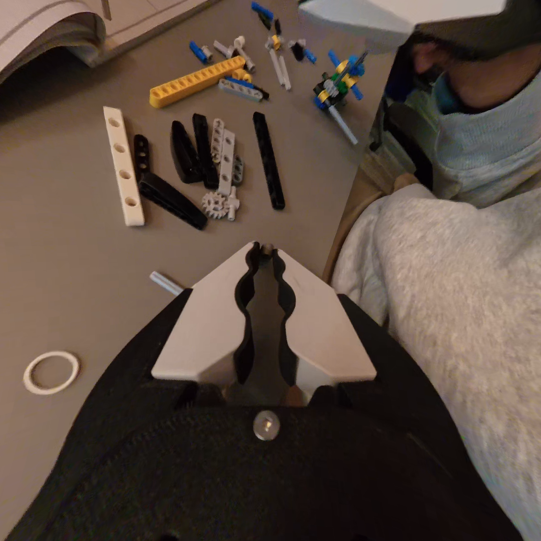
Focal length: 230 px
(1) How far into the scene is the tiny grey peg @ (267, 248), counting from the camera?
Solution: 15.9 cm or so.
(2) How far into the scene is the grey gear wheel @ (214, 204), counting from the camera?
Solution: 14.9 cm or so.
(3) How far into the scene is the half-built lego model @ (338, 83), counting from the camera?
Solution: 23.3 cm or so.
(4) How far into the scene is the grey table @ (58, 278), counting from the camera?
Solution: 10.4 cm or so.
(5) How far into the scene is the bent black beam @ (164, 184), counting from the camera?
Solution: 12.4 cm or so.
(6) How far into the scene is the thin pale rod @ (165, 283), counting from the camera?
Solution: 12.2 cm or so.
